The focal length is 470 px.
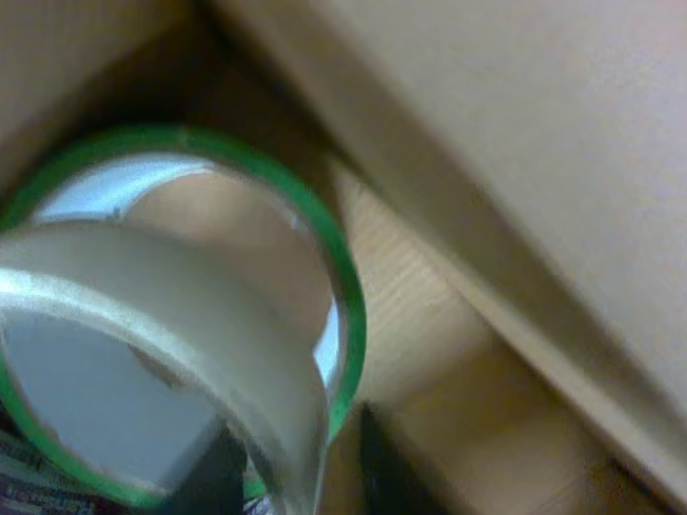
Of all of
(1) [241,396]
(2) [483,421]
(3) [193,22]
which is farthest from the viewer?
(2) [483,421]

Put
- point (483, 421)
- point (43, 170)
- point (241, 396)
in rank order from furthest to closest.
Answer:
point (483, 421), point (43, 170), point (241, 396)

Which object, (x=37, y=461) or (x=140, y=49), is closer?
(x=37, y=461)

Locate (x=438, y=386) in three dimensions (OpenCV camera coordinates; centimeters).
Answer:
(3.1, 4.3, 15.8)

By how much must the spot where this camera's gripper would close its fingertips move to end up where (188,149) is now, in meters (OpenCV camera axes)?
(-0.026, -0.058, 0.004)

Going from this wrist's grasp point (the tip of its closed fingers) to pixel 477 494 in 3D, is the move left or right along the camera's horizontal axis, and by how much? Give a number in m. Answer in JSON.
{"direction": "right", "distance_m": 0.054}

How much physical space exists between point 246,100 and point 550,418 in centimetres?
14.4

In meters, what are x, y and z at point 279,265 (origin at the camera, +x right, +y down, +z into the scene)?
(-0.021, 0.003, 0.149)

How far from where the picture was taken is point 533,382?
0.160 m

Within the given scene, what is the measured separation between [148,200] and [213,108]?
3.6cm

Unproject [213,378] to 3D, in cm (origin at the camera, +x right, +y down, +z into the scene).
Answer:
(-1.8, 1.7, 6.5)

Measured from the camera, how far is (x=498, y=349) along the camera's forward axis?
15.8cm

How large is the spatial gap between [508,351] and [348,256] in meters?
0.082

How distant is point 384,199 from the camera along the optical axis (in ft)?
0.471

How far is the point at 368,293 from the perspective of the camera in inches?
5.99

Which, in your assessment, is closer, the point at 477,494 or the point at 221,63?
the point at 221,63

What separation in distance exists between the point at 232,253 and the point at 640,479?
0.158 meters

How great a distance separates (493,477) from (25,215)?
0.164 meters

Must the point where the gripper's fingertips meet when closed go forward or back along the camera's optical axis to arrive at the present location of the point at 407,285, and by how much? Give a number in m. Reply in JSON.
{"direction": "forward", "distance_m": 0.058}

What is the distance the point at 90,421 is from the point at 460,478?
0.399 ft

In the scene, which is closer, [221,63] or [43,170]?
[43,170]

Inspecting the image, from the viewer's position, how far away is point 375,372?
15.6 centimetres

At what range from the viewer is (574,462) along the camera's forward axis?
16.6 cm

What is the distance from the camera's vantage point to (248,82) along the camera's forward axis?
0.141 m

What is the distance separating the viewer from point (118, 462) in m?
0.113

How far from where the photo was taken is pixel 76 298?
6.1 centimetres

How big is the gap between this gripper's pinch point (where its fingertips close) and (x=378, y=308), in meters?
0.064
